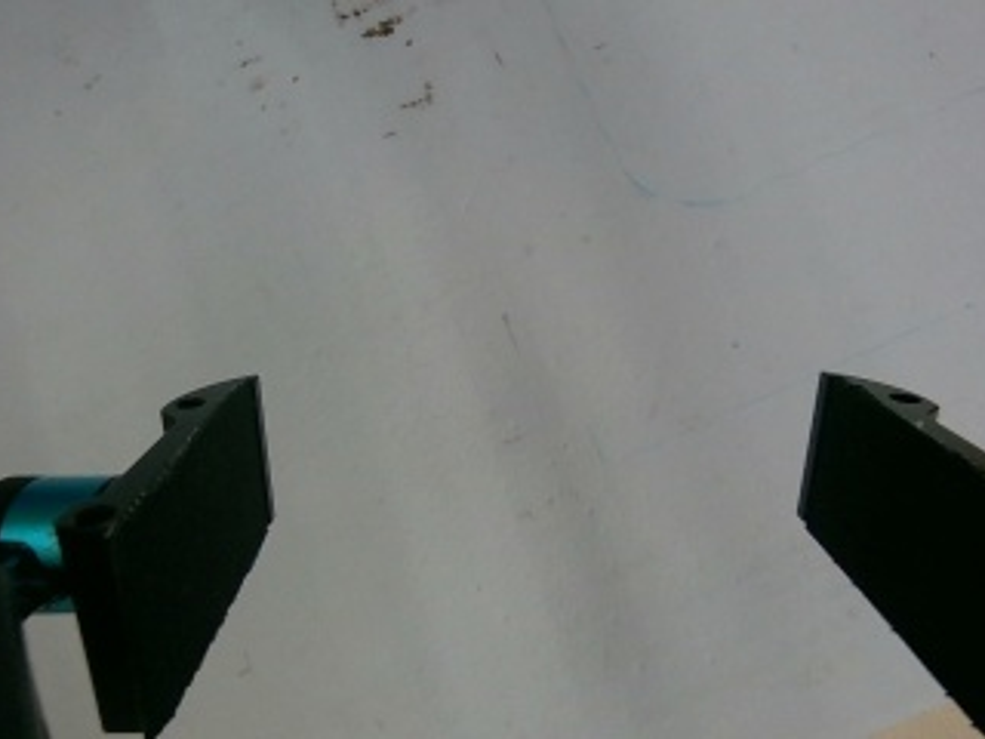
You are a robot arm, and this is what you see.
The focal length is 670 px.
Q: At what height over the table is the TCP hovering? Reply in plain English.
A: The tool tip's height over the table is 13.6 cm.
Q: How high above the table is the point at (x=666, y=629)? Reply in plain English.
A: Measured up from the table, the point at (x=666, y=629) is at 0.0 cm.
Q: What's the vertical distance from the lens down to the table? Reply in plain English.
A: The lens's height over the table is 24.9 cm.
